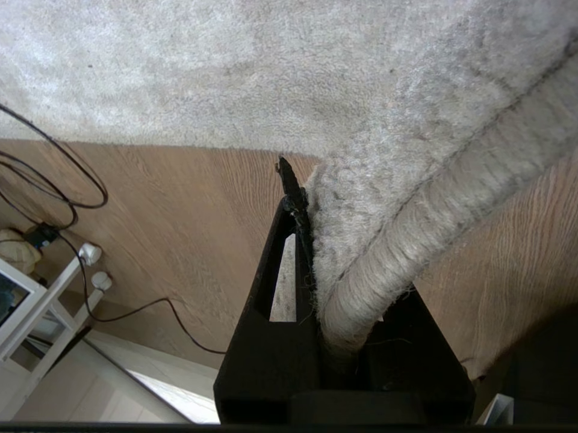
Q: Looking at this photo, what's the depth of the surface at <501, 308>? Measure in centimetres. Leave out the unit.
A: 60.0
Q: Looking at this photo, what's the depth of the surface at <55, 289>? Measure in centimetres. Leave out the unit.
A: 88.4
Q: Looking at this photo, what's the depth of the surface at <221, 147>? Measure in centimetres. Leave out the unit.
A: 54.0
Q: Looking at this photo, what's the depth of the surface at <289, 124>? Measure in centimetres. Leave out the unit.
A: 46.7
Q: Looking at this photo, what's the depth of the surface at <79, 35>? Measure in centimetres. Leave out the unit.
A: 47.6
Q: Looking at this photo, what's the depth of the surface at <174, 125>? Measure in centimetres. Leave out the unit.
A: 53.7
